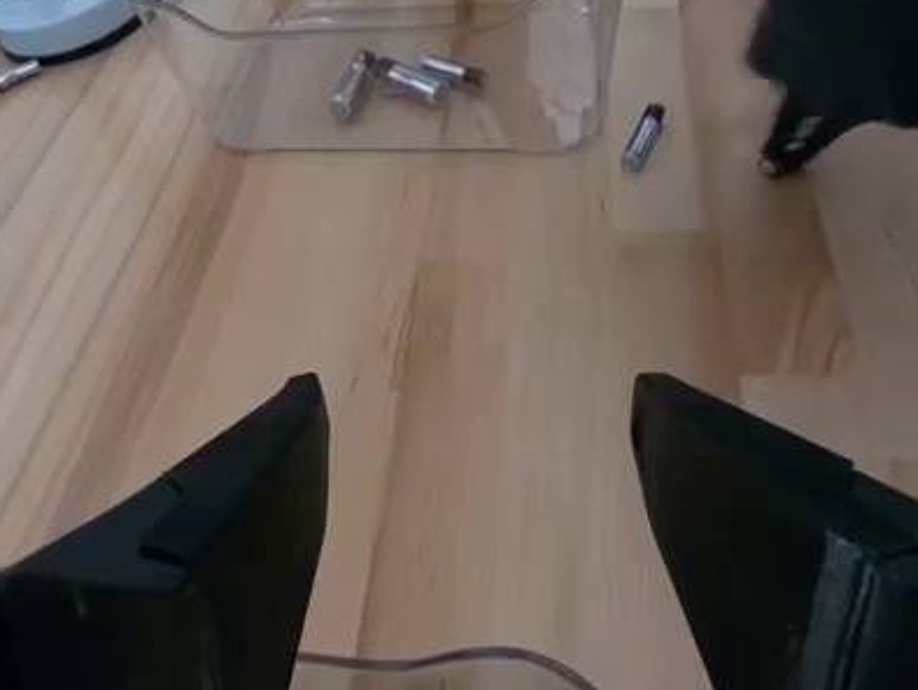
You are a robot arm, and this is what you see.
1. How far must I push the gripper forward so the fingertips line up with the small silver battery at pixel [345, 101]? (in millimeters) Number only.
310
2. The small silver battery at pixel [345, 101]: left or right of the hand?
left
